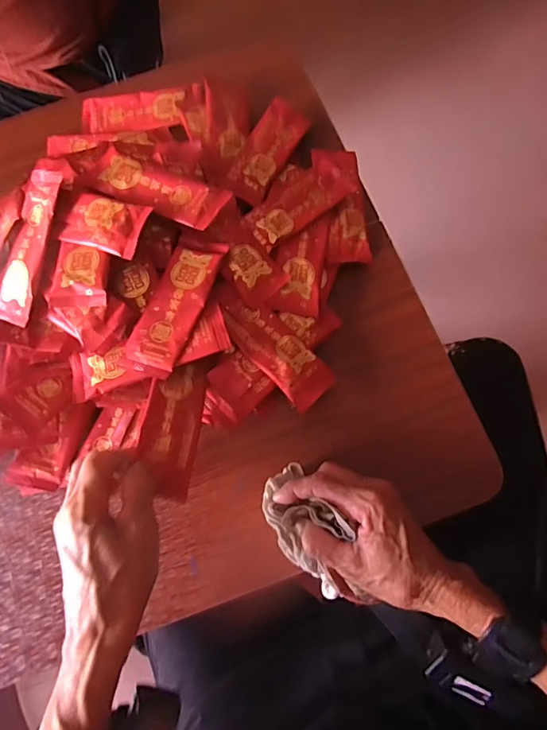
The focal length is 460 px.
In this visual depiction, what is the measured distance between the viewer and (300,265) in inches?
17.17

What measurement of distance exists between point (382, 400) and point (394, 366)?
0.035 m

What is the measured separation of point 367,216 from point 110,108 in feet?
1.046

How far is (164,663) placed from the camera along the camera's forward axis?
1.425 ft

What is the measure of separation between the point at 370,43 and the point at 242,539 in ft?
6.638

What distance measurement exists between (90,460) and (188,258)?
19.2 centimetres

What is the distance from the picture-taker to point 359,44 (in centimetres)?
181.6

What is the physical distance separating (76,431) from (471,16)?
6.447 ft

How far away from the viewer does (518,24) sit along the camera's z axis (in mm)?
1562

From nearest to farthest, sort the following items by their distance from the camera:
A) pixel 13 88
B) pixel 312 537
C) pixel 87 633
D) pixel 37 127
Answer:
pixel 87 633 → pixel 312 537 → pixel 37 127 → pixel 13 88

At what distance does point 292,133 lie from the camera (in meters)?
0.491

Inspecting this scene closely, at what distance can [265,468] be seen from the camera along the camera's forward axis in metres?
0.421

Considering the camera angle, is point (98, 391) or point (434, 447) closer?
point (98, 391)

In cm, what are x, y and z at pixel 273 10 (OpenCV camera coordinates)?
(0.1, -132.9, 174.4)

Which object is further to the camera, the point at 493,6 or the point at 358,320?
the point at 493,6

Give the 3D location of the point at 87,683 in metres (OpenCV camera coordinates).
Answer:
(-0.105, 0.179, 0.262)

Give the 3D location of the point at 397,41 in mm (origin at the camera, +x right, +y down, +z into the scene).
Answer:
(474, -1238, 1780)

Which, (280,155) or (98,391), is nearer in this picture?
(98,391)

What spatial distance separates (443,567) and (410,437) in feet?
0.415

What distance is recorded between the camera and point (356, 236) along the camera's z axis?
460 mm

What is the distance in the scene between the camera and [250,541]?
0.407 m

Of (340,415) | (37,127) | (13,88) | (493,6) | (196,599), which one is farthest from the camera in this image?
(493,6)

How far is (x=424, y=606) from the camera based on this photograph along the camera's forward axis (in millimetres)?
323
